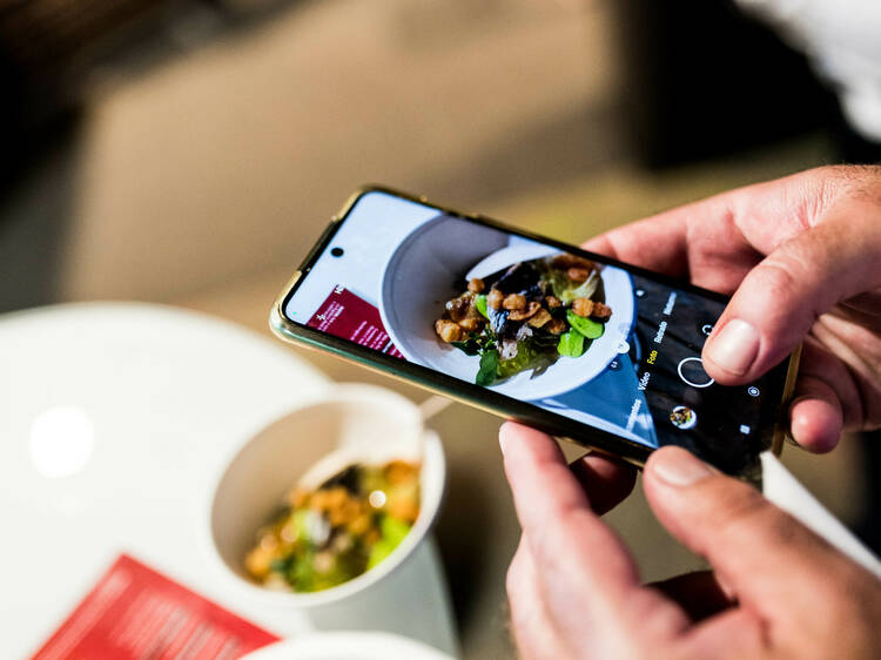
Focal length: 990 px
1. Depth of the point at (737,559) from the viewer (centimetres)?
23.4
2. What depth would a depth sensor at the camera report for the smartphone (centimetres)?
30.2
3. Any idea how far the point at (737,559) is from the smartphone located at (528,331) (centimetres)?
9.7
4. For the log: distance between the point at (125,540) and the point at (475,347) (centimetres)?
13.5
